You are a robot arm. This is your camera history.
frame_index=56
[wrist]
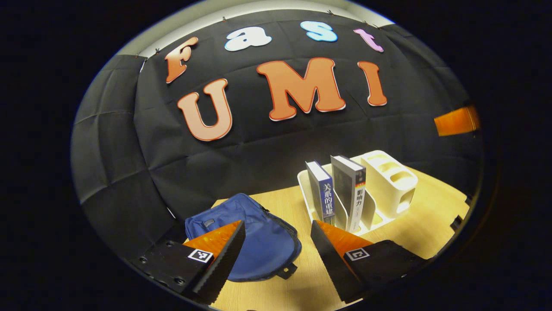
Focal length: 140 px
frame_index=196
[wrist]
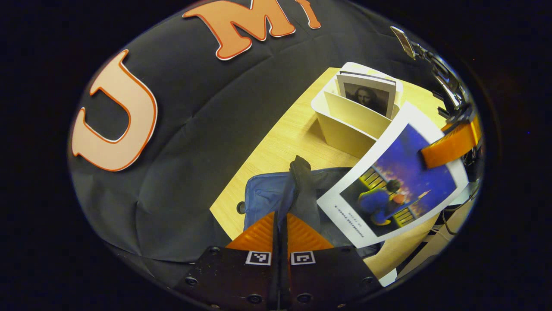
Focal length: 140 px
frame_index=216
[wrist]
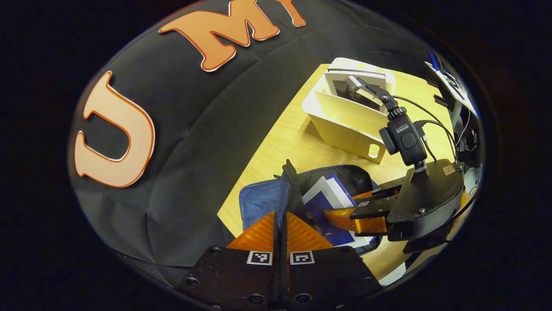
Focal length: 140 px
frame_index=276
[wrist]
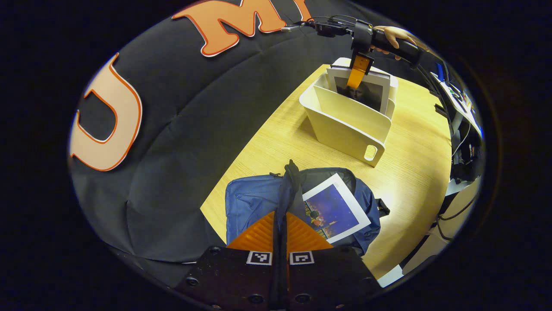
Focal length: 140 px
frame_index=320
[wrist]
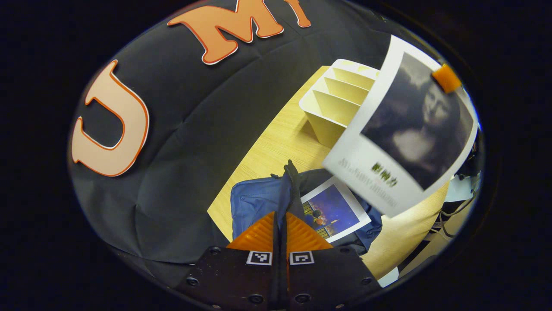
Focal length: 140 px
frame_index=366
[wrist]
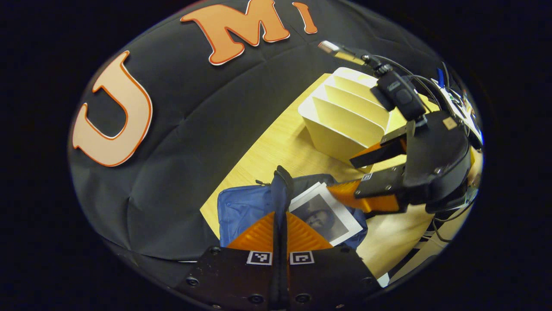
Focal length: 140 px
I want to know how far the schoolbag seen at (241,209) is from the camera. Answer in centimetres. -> 34.2 cm
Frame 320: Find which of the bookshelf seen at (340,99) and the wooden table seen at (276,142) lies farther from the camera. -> the wooden table
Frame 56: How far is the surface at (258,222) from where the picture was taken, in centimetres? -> 44.3 cm
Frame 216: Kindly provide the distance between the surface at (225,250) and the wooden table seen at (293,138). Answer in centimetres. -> 51.8 cm
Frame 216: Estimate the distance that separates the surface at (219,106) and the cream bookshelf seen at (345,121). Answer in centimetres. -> 39.4 cm
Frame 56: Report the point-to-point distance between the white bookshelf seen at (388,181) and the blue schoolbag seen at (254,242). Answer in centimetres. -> 47.8 cm
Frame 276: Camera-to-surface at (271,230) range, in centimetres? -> 10.2 cm
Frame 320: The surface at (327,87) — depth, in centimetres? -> 38.2 cm
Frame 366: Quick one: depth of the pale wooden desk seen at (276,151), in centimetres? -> 54.3 cm
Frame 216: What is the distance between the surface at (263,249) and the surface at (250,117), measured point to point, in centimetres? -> 47.9 cm
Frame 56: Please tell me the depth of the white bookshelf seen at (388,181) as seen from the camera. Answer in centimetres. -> 32.1 cm
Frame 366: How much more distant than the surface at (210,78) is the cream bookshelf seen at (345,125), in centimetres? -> 8.7 cm
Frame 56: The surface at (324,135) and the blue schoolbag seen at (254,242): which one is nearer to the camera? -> the blue schoolbag seen at (254,242)
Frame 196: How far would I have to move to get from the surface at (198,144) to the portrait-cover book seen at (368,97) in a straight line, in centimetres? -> 52.8 cm
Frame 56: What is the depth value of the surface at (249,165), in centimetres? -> 68.6 cm
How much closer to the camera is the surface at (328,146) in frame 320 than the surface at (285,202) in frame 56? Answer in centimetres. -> 19.9 cm
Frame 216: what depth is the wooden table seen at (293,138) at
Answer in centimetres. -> 54.7 cm
